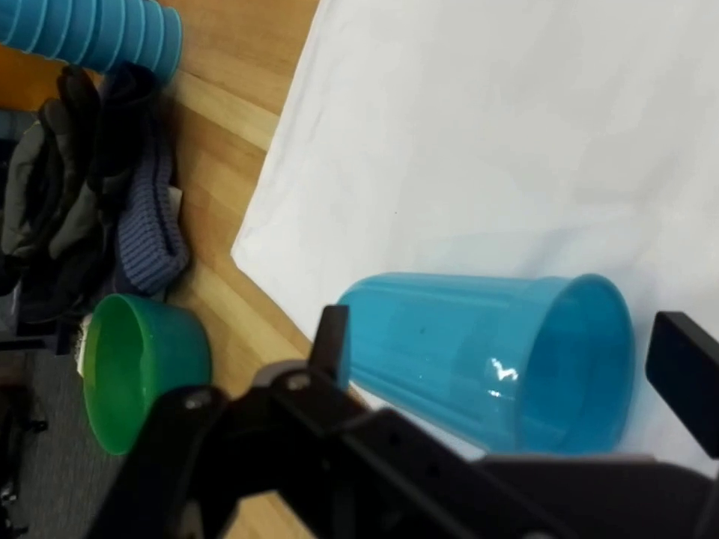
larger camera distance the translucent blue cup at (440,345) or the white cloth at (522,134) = The white cloth.
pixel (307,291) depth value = 14.4 inches.
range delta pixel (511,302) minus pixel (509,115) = -2.5 inches.
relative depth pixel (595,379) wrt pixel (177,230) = -9.7 inches.
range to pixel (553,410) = 8.6 inches.
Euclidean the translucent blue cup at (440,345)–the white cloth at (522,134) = 4.5 inches.
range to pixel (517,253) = 9.9 inches.
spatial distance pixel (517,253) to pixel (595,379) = 2.7 inches.
